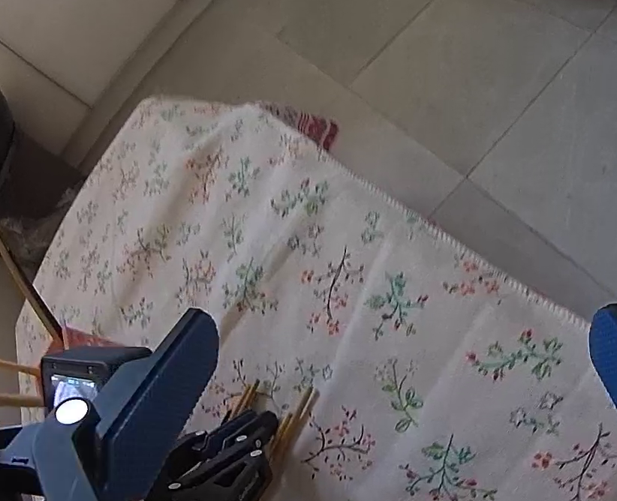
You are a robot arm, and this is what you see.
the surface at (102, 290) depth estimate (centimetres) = 49
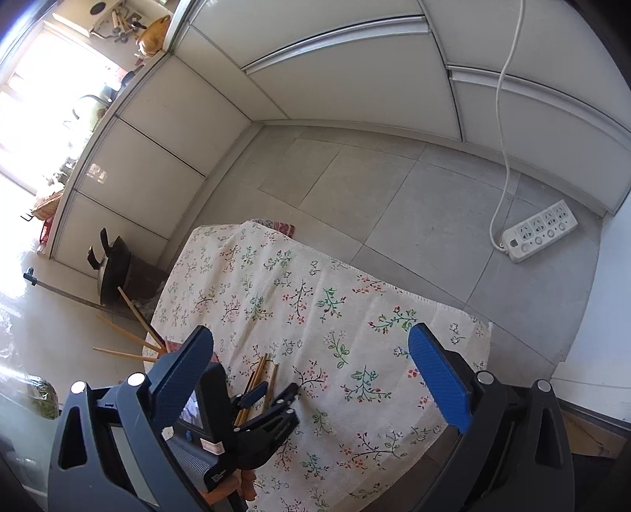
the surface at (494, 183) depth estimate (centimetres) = 45
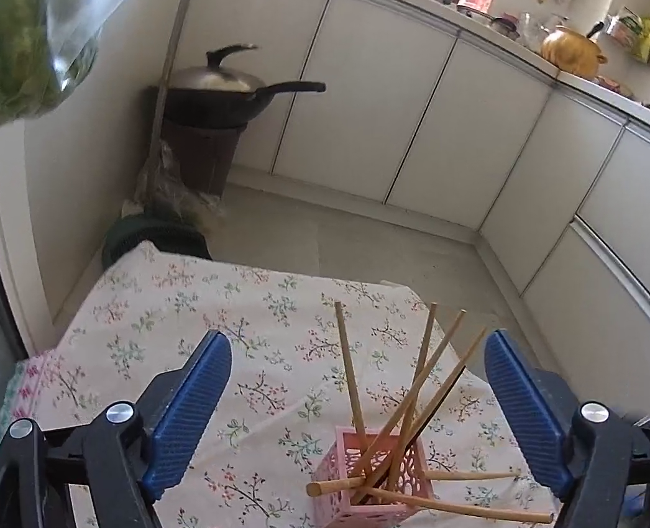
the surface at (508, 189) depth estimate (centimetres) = 124
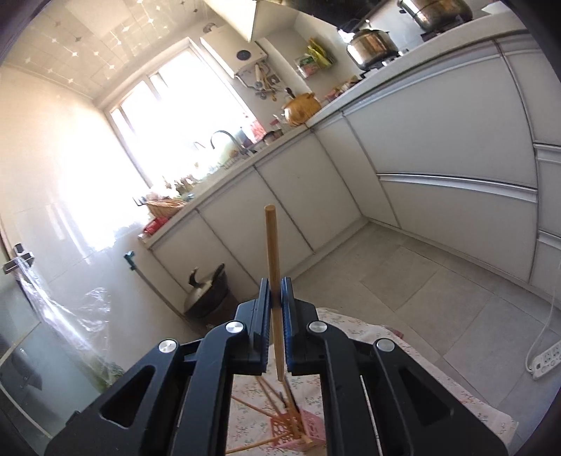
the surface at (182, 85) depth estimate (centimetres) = 148
